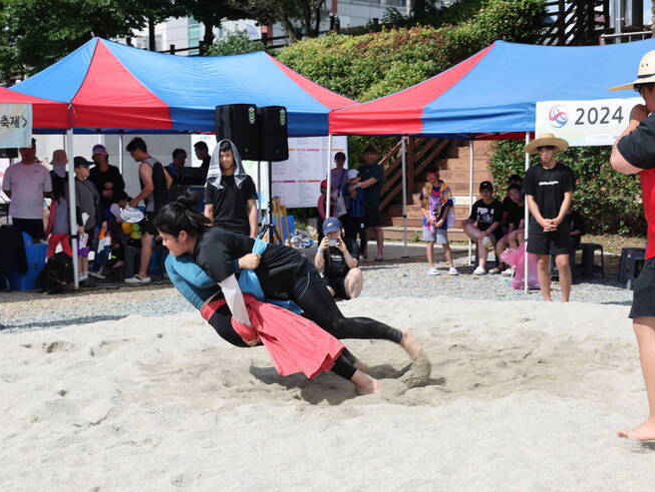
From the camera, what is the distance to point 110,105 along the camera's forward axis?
1044 cm

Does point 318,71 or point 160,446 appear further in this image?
point 318,71

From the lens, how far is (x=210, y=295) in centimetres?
489

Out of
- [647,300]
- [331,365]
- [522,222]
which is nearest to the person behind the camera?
[647,300]

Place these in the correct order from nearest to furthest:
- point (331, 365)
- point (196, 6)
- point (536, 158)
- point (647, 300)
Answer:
point (647, 300) < point (331, 365) < point (536, 158) < point (196, 6)

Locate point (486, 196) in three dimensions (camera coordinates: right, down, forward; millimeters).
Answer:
(2173, -683, 11473)

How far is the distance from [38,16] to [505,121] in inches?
794

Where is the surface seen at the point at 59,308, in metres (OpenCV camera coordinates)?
(-2.89, 0.68, 8.99)

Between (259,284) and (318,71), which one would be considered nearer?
(259,284)

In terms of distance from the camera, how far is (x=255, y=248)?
4.74 metres

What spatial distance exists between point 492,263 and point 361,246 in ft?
7.18

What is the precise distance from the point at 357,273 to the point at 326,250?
1.42 feet

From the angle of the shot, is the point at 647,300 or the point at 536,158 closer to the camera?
the point at 647,300

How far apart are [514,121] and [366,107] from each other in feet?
6.96

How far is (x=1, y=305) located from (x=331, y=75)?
14152 millimetres

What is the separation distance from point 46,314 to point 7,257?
6.67 ft

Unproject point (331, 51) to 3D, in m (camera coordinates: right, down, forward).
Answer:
(0.11, -5.15, 22.14)

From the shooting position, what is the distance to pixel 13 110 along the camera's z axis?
9.54m

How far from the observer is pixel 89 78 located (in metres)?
11.1

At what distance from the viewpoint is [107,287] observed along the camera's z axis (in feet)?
34.8

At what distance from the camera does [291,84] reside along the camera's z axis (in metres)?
12.9

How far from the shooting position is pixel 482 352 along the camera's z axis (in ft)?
19.4

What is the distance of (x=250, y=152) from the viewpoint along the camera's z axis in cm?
1025
